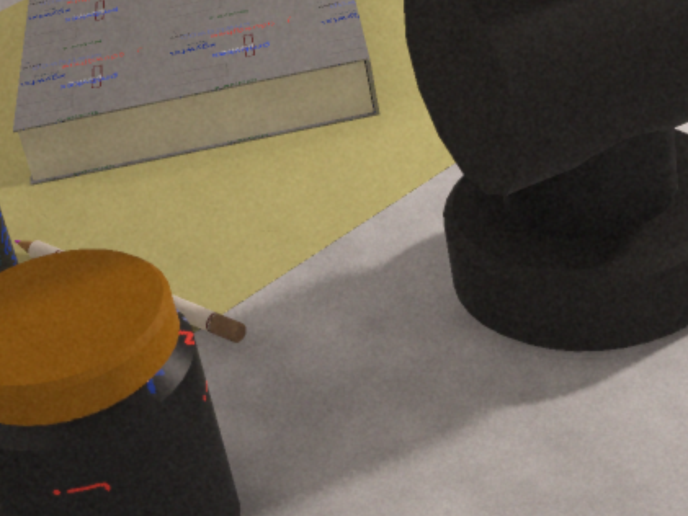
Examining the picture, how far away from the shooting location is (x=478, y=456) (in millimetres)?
567

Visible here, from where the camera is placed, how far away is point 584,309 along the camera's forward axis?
588 millimetres

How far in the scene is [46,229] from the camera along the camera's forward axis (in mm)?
733

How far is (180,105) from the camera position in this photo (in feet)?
2.475

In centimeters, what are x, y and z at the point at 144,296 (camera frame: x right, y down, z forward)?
(-5.9, 1.1, 50.8)

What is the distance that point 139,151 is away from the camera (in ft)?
2.509

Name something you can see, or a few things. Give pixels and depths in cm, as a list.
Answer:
- book (188,30): 80.3 cm
- jar (90,431): 48.8 cm

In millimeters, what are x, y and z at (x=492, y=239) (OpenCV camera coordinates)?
(52, -7, 608)

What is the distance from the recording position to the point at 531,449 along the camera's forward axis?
56.6cm

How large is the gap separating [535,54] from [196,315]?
17.8 cm

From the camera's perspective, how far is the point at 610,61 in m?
0.551

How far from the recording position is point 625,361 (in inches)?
23.44
